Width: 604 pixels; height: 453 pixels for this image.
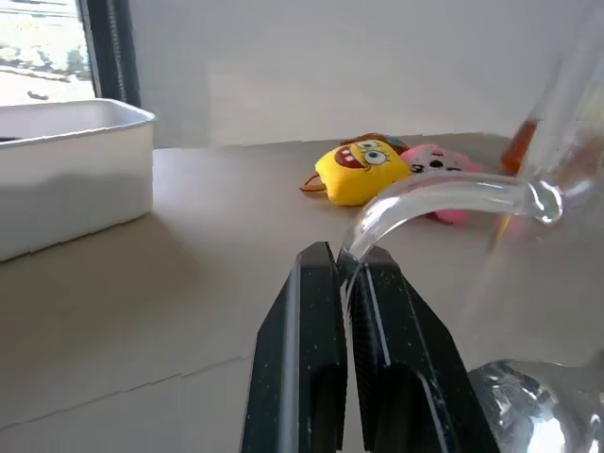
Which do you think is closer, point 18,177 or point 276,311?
point 276,311

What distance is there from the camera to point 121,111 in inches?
13.58

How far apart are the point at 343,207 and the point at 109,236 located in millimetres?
224

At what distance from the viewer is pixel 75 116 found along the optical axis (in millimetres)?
343

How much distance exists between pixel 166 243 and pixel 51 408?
0.503ft

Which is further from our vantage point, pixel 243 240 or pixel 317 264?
pixel 243 240

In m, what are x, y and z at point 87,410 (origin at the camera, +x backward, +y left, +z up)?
(-0.176, 0.103, -0.087)

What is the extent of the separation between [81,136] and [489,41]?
80.7 cm

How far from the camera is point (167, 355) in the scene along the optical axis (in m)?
0.21

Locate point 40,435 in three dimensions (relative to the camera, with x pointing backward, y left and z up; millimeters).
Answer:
(-164, 117, -92)

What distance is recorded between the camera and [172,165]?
1.523 feet

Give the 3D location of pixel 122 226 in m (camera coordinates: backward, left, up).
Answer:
(-0.329, 0.160, 0.001)

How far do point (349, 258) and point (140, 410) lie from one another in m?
0.15

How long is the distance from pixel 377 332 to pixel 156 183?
398 millimetres

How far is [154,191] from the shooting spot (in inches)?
15.65

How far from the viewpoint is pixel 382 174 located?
0.38 metres

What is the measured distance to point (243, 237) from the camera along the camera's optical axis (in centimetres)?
32.8

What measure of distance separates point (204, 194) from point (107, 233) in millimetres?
110

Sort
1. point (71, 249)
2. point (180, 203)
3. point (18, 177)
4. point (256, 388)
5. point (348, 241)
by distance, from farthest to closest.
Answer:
point (180, 203), point (71, 249), point (18, 177), point (348, 241), point (256, 388)

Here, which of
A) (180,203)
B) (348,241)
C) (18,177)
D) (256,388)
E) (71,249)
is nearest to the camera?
(256,388)

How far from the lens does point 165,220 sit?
0.35 meters

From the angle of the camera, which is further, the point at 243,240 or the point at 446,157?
the point at 446,157

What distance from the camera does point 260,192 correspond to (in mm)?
415
